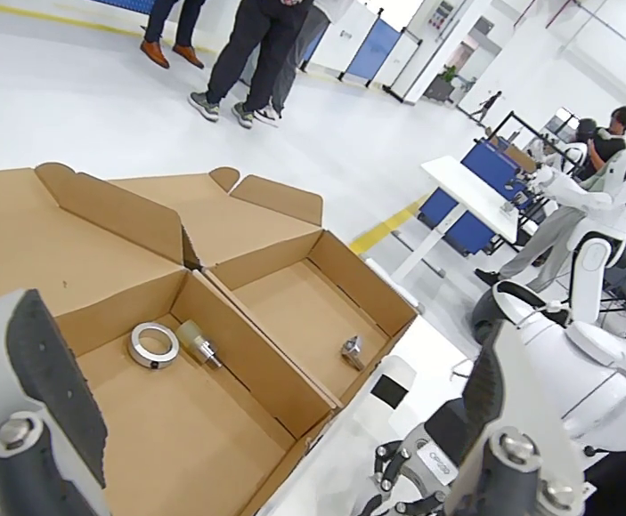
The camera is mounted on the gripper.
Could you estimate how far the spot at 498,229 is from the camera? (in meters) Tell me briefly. Roughly 2.11 m.
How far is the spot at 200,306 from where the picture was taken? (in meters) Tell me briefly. I'd say 0.45 m.
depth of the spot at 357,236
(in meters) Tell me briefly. It's 2.74 m away.
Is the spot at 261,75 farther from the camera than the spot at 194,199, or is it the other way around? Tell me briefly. It's the spot at 261,75.
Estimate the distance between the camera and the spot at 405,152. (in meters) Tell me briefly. 5.09 m, roughly.
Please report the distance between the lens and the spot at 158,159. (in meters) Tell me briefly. About 2.04 m.
